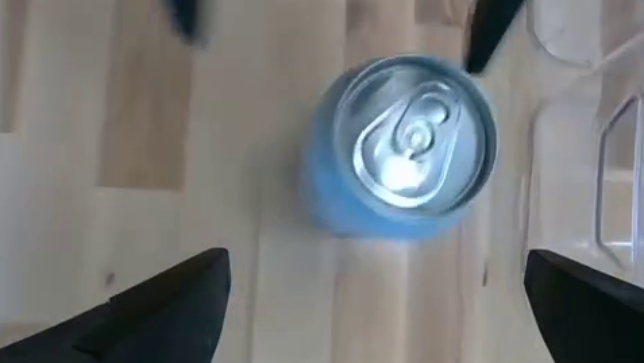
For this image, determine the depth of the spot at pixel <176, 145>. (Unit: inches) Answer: 9.8
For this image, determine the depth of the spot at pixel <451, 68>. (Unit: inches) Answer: 5.5
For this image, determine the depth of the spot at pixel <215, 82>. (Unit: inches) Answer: 10.1
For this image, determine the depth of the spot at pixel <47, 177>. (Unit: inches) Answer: 9.4
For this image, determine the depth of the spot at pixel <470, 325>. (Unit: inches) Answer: 9.9
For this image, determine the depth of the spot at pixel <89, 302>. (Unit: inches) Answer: 9.2
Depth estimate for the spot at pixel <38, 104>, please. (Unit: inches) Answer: 9.6
